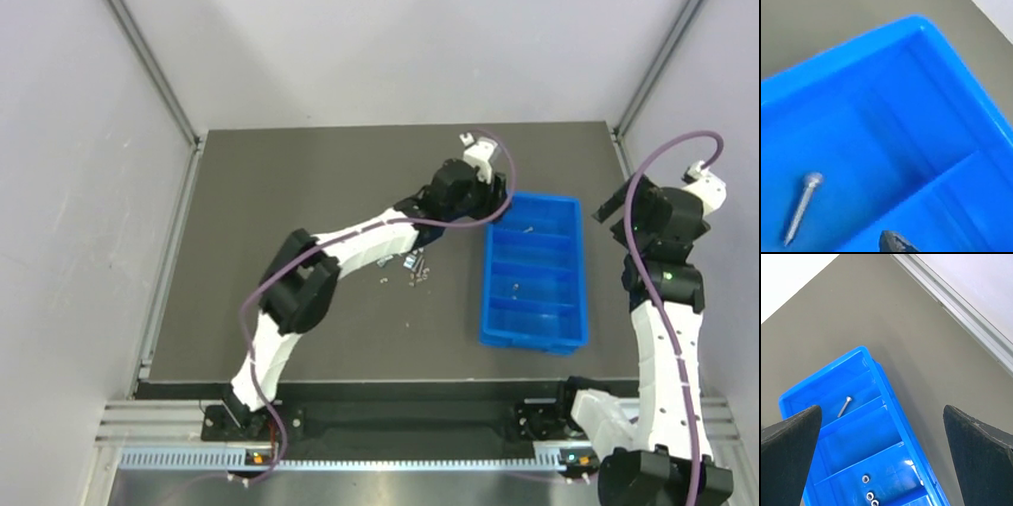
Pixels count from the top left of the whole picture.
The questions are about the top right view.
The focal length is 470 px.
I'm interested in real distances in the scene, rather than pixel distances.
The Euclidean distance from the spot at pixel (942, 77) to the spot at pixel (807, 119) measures 9 centimetres.
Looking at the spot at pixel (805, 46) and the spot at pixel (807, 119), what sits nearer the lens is the spot at pixel (807, 119).
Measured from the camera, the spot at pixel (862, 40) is 27 centimetres away.
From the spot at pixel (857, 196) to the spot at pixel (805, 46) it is 12 centimetres.
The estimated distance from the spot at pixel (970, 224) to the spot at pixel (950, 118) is 8 centimetres.
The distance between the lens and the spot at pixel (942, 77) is 30 centimetres.
